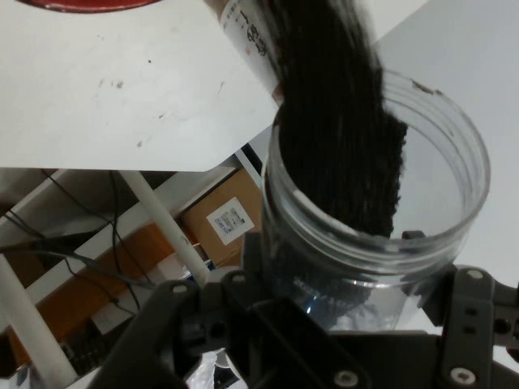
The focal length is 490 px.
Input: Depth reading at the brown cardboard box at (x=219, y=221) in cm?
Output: Approximately 136.4 centimeters
